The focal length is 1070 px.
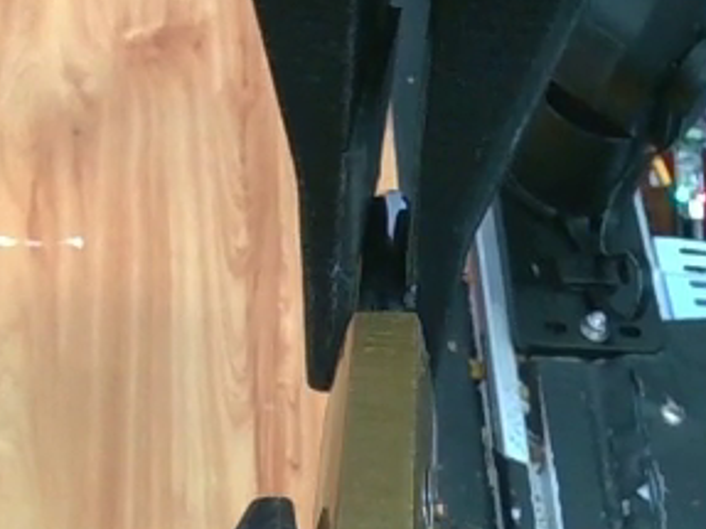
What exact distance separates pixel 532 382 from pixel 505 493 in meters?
0.056

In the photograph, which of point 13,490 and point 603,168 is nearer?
point 13,490

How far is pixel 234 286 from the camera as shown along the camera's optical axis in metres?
0.467

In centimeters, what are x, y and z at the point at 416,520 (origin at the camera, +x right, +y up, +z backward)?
(0.7, -2.7, -11.1)

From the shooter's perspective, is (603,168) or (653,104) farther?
(603,168)

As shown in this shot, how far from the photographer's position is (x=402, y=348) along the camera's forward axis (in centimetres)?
13.4

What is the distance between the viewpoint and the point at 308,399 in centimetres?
43.7

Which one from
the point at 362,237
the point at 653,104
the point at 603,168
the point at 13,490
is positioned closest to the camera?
the point at 362,237

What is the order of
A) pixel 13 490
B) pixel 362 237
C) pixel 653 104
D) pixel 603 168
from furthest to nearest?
pixel 603 168 > pixel 653 104 > pixel 13 490 > pixel 362 237

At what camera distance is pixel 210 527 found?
0.395 meters

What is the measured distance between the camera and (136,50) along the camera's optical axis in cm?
54.7

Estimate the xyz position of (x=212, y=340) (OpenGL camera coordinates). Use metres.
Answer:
(-0.059, -0.033, -0.448)

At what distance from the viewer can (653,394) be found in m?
0.462

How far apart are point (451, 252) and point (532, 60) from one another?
0.030 meters

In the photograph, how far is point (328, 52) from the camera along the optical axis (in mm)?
134

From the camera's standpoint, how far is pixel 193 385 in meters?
0.433

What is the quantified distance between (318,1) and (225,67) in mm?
427

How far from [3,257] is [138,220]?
0.060m

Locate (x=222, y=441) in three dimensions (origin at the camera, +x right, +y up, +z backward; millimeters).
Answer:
(-52, -71, -420)

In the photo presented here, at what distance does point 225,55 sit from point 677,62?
0.772ft

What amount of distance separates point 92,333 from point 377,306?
1.002ft

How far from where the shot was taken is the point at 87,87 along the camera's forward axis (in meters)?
0.526
